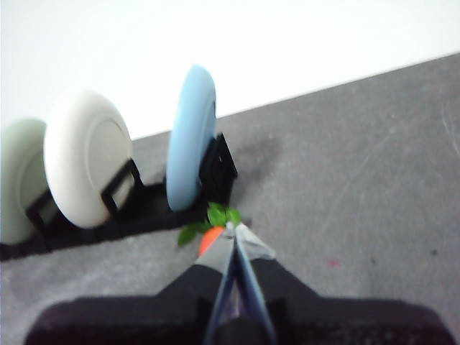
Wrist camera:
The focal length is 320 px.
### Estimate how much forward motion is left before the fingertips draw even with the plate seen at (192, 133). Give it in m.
Looks like 0.239 metres.

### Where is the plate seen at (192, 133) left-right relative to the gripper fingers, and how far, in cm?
4.8 centimetres to the left, more or less.

